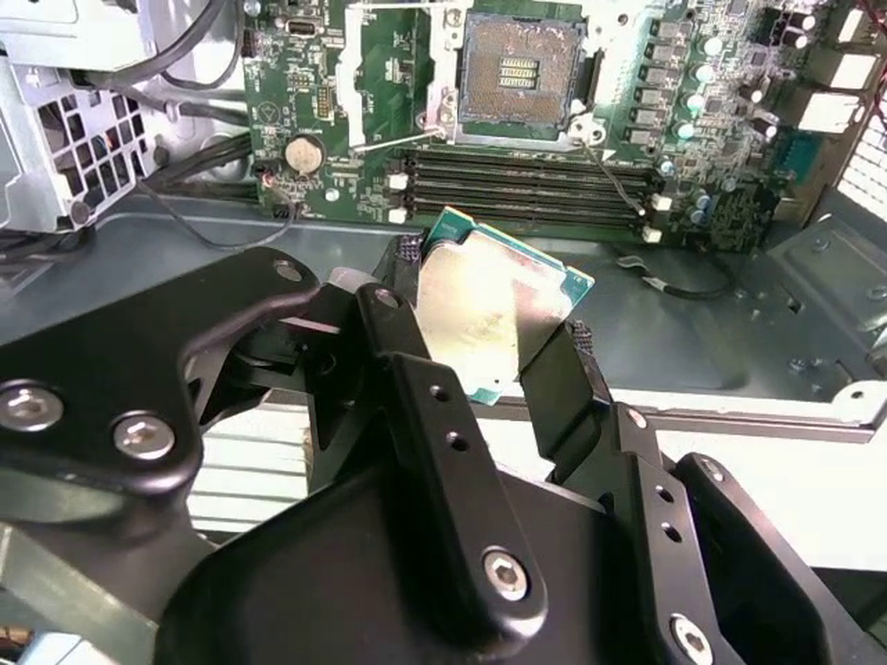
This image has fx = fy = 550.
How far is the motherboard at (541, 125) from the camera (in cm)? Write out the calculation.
Physical size ≈ 31.1 cm
Edges: (251, 125), (859, 125)
Size in pixels = 859 - 251 = 608 px
Depth = focal length * physical size / size in pixels = 550 * 31.1 / 608 = 28.1 cm
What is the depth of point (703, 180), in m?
0.31
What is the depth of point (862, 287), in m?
0.23
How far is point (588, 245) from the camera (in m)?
0.33
